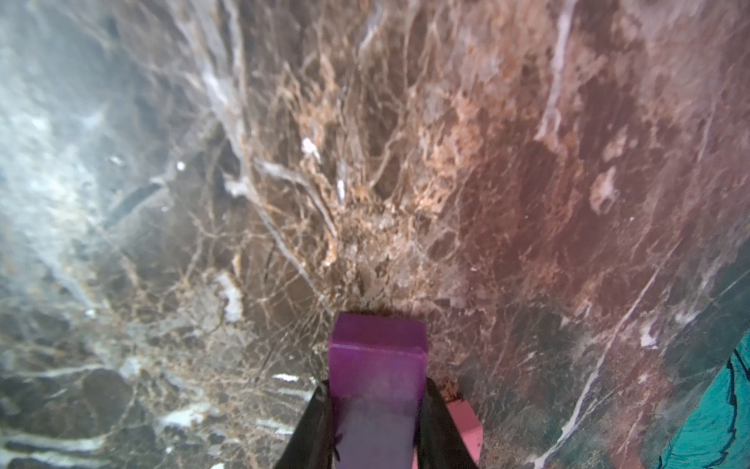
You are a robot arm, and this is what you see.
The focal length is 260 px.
Is the dark purple rectangular block at pixel (377, 353) left or right of the gripper, and by how much, in m? Use signs: + is right. Answer: 0.001
which way in the cam pic up or down so the jaws face the dark purple rectangular block at pixel (377, 353) Answer: up
